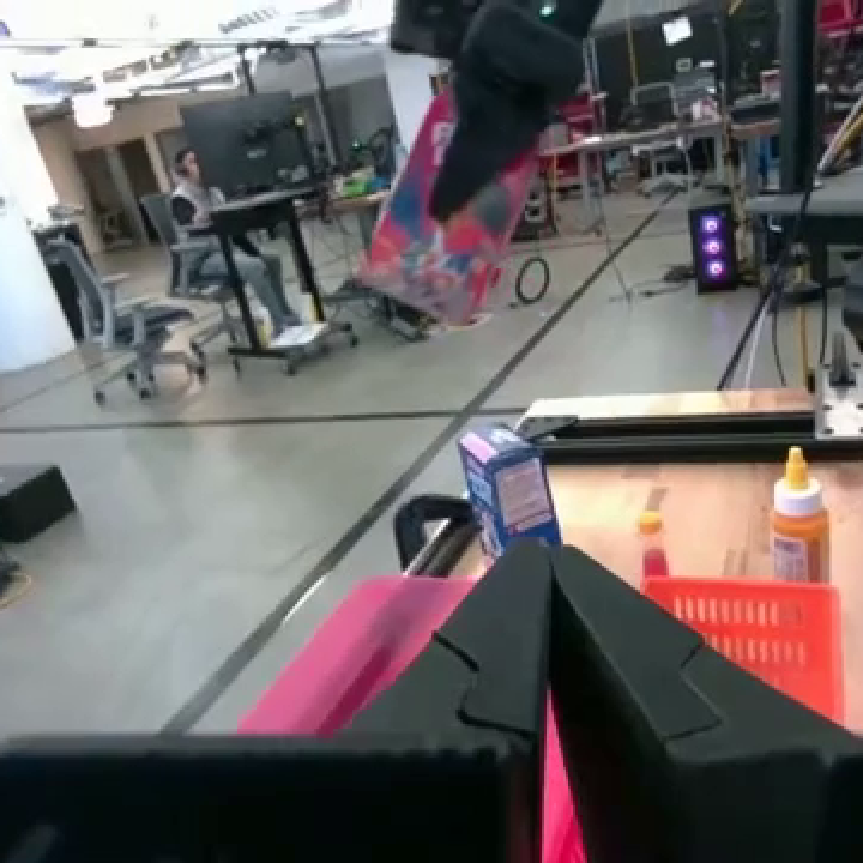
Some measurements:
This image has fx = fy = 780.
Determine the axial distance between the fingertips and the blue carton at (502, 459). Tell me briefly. About 15.9 inches, forward only.
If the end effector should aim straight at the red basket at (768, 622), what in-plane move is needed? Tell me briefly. Roughly 6.5 inches right and 8.0 inches down.
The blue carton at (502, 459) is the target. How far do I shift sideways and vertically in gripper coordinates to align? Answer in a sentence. It's 0.3 inches right and 5.5 inches down in the gripper's frame.
